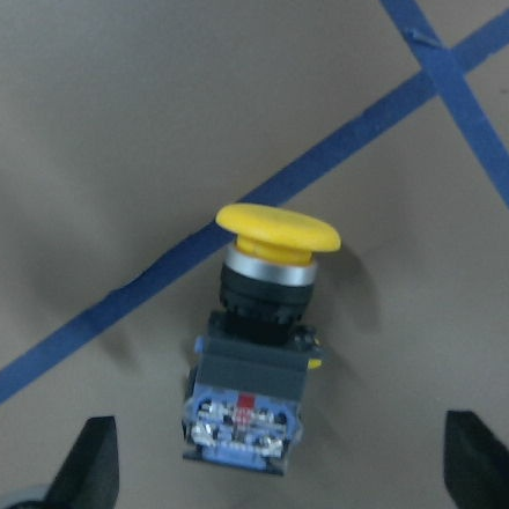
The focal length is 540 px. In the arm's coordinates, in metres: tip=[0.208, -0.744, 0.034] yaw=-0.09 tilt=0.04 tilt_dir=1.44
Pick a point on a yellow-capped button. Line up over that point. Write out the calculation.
Yellow-capped button: pixel (279, 236)
Spot straight below the gripper: (274, 416)
Offset right in the image: about 0.002 m
Offset up in the image: about 0.056 m
Image right, in the arm's axes = (cos(yaw), sin(yaw)) = (cos(-0.09), sin(-0.09)) = (0.996, -0.090)
Image up, in the arm's axes = (-sin(yaw), cos(yaw)) = (0.090, 0.996)
Move = offset right * image right + offset up * image up = 0.002 * (0.996, -0.090) + 0.056 * (0.090, 0.996) = (0.007, 0.056) m
Goal = tip + move = (0.208, -0.744) + (0.007, 0.056) = (0.215, -0.688) m
Length of the move = sqrt(0.007^2 + 0.056^2) = 0.056 m
Lined up before moving (within 0.02 m)? 0.056 >= 0.02, so no
